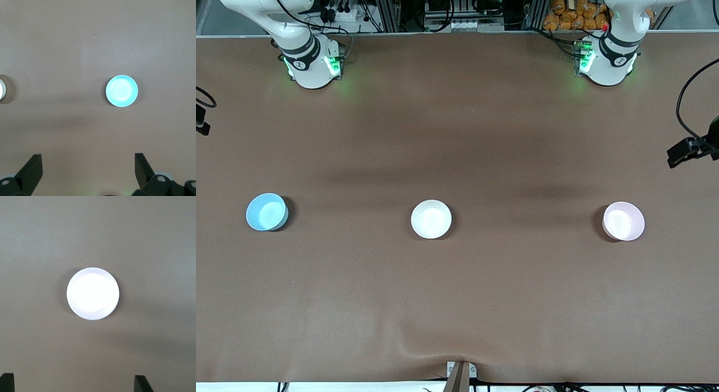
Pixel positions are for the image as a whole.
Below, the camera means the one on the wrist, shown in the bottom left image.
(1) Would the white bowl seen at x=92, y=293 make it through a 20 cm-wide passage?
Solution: Yes.
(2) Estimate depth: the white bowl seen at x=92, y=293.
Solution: 50.5 cm from the camera.
